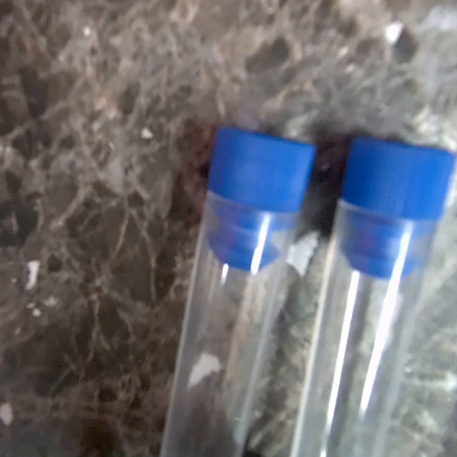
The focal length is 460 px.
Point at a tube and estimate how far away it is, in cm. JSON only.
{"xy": [261, 166], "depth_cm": 7.1}
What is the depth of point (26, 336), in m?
0.090
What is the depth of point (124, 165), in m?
0.083
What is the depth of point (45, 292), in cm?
8.8
